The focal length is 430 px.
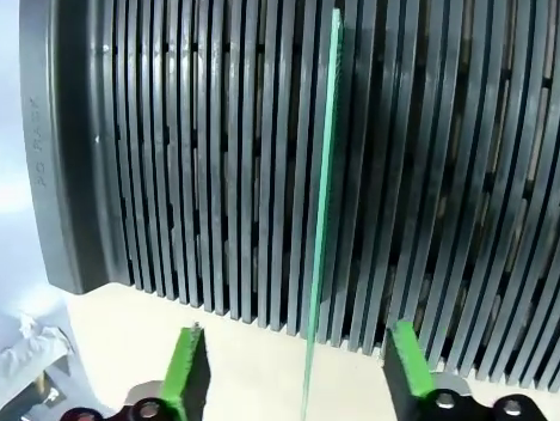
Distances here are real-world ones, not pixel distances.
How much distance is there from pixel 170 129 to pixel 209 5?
0.061 m

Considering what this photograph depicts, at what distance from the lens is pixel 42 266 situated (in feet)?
6.250

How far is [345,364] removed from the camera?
0.756ft

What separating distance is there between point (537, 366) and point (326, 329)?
0.104 metres

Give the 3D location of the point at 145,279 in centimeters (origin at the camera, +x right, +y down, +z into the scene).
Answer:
(-7.7, 3.9, 23.8)

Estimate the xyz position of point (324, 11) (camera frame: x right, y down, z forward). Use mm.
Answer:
(17, -77, 156)

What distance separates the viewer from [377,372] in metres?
0.224

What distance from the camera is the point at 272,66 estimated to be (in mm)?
170

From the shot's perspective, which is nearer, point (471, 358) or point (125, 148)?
point (471, 358)

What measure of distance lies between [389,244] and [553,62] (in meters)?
0.099

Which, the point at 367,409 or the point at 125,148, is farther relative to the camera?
the point at 367,409

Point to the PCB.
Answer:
(322, 205)

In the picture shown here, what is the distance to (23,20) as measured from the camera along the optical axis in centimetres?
18.0

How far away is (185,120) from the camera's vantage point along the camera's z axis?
19.4 cm

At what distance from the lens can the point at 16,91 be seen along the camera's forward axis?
162.0cm

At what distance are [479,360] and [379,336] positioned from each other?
0.050 metres

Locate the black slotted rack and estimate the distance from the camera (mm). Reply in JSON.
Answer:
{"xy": [515, 169], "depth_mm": 147}

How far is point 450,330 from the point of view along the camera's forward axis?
7.18 inches

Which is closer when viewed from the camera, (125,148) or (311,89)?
(311,89)
